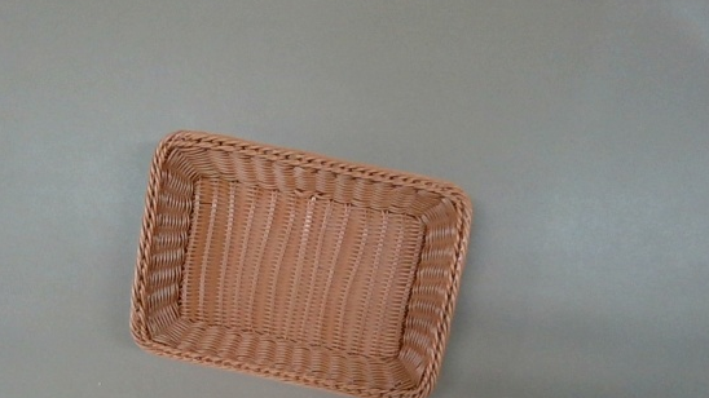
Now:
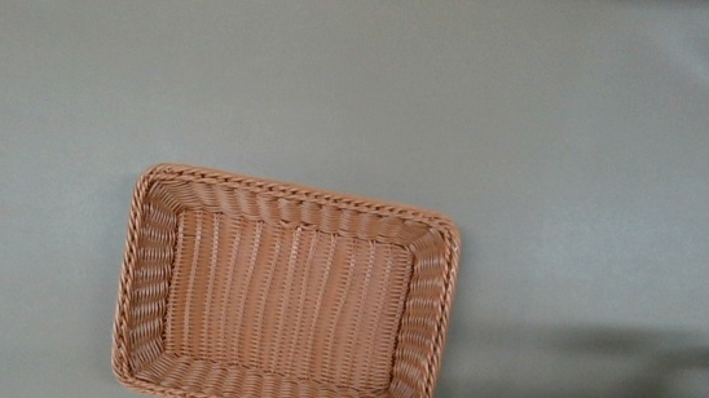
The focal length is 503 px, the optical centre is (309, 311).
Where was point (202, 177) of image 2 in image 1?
[220, 145]
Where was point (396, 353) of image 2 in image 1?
[406, 321]
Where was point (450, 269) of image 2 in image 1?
[462, 239]
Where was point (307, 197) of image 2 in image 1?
[322, 165]
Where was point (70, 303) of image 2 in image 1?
[89, 268]
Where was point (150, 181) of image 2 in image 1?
[169, 148]
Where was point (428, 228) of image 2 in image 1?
[441, 198]
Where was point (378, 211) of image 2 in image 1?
[392, 180]
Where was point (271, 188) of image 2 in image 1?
[287, 156]
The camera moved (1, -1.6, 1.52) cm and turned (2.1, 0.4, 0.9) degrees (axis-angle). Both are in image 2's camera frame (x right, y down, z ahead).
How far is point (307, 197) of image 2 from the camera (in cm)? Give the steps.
Match in image 1: (322, 165)
Lens distortion: small
Without the rotation = (322, 165) rotated by (-2.1, -0.4, -0.9) degrees = (316, 185)
Shift in y = 185 - 197 = -12 px
Pixels from centre = 185 - 311 = -126 px
Depth = (focal length * move down - pixels from centre * move ahead) / shift = (503 * (-1.6) - (-126) * 1.52) / (-12) = (-804.8 - (-191.52)) / (-12) = -613.28 / (-12) = 51.1 cm
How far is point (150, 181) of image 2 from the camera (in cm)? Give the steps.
Match in image 1: (169, 148)
Lens distortion: small
Without the rotation = (169, 148) rotated by (-2.1, -0.4, -0.9) degrees = (164, 170)
Shift in x = 164 - 150 = 14 px
Pixels from centre = 164 - 309 = -145 px
Depth = (focal length * move right - pixels from centre * move ahead) / shift = (503 * 1 - (-145) * 1.52) / 14 = (503 - (-220.4)) / 14 = 723.4 / 14 = 51.7 cm
